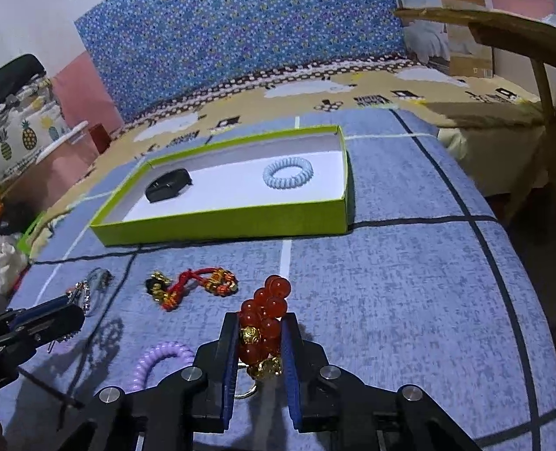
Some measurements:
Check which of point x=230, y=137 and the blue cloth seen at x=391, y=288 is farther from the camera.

Point x=230, y=137

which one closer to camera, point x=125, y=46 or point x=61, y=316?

Point x=61, y=316

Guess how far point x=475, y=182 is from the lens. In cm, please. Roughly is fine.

51 cm

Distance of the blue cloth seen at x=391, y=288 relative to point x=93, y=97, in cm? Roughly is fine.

179 cm

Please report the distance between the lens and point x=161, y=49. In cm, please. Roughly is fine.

112 cm

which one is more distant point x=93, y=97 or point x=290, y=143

Point x=93, y=97

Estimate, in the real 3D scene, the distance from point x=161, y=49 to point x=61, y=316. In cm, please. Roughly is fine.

150 cm

